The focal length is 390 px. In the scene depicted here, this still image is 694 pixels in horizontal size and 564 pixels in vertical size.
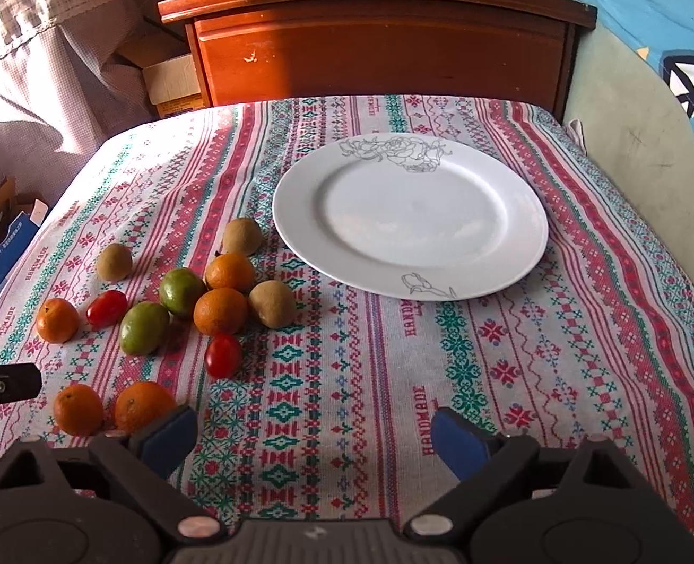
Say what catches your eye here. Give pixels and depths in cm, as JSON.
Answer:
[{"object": "patterned tablecloth", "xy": [373, 386], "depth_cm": 19.9}, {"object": "empty white plate", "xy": [410, 227], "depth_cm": 28.0}, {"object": "wooden cabinet", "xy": [373, 41], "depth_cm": 38.8}]

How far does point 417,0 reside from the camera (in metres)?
0.344

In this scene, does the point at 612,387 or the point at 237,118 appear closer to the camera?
the point at 612,387

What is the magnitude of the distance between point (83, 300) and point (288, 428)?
0.190 metres

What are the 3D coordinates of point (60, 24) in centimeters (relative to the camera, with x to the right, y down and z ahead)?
(-40.8, -40.2, 37.6)

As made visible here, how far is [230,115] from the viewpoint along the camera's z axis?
417mm

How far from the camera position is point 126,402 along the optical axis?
168 millimetres

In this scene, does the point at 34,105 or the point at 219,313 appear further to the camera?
the point at 34,105

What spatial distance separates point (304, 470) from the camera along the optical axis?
0.165m

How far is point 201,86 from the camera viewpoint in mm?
436

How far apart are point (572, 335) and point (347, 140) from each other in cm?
25.1

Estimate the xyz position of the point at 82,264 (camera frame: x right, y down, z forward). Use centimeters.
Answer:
(-21.9, -1.9, 27.6)

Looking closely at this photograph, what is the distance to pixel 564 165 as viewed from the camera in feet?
1.135

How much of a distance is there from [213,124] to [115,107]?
0.268 metres

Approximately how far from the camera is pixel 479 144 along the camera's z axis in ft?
1.225

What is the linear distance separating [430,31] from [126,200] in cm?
36.9

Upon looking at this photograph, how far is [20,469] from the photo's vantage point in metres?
0.056

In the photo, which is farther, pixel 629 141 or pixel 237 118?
pixel 237 118
